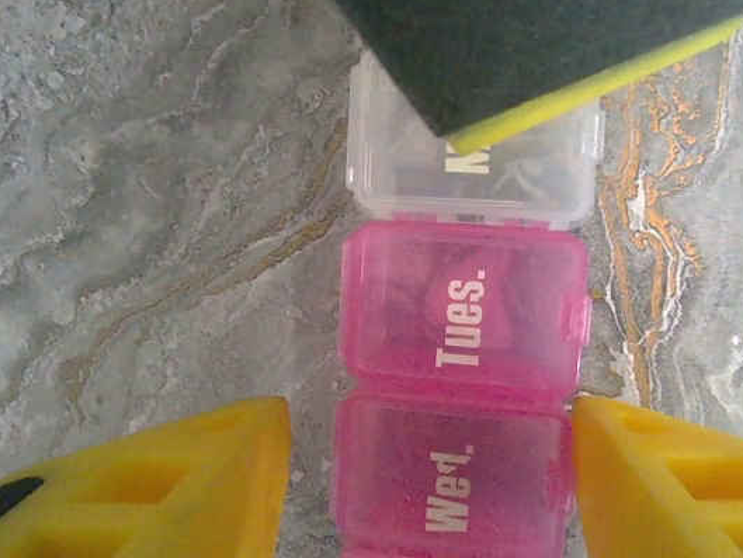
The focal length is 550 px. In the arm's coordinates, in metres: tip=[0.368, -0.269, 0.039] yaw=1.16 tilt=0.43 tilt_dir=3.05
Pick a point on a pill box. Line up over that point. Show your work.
Pill box: at (457, 321)
Spot straight below the gripper: (428, 429)
Gap right in the image ≈ 0.005 m
Gap up in the image ≈ 0.019 m
Image right, in the arm's axes = (cos(yaw), sin(yaw)) = (cos(1.16), sin(1.16)) = (0.399, 0.917)
Image up, in the arm's axes = (-sin(yaw), cos(yaw)) = (-0.917, 0.399)
Move = gap right · image right + gap up · image up = 0.005 · (0.399, 0.917) + 0.019 · (-0.917, 0.399) = (-0.015, 0.012) m
Target = tip + move = (0.368, -0.269) + (-0.015, 0.012) = (0.353, -0.257) m
Distance to move = √((-0.015)² + 0.012²) = 0.019 m
Lined up already (within 0.02 m)? 0.019 < 0.02, so yes
